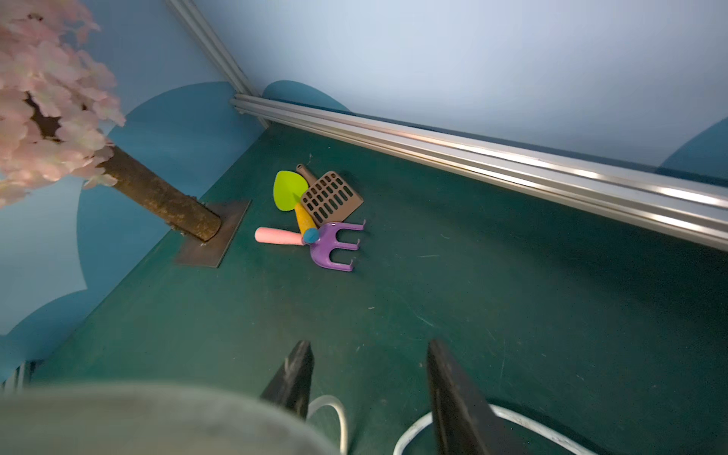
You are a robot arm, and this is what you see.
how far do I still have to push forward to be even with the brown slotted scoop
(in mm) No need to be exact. 343 millimetres
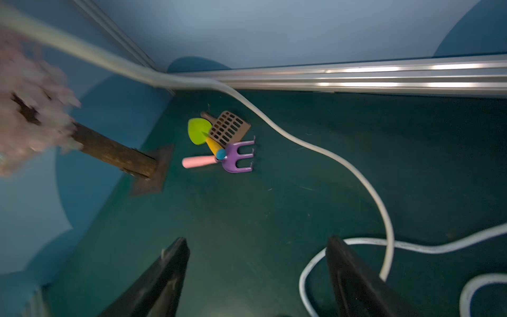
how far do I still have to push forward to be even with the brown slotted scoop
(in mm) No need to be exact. 367 millimetres
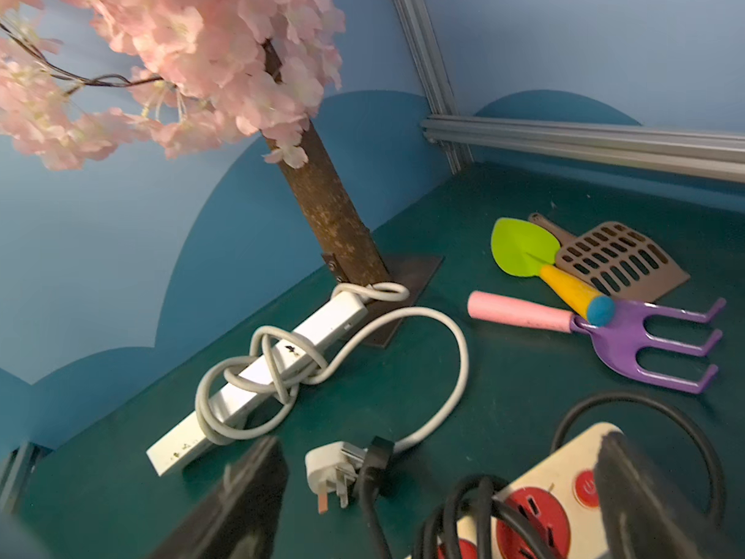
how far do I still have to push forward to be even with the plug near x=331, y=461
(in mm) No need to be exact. 140 millimetres
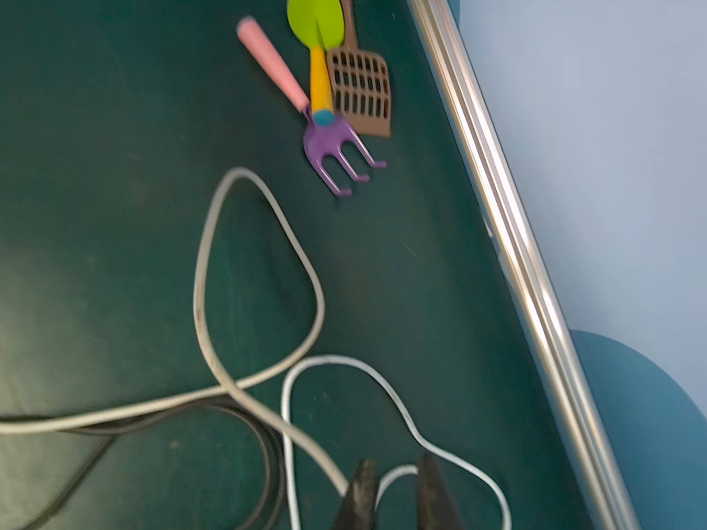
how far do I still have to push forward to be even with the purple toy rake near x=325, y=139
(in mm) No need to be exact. 384 millimetres
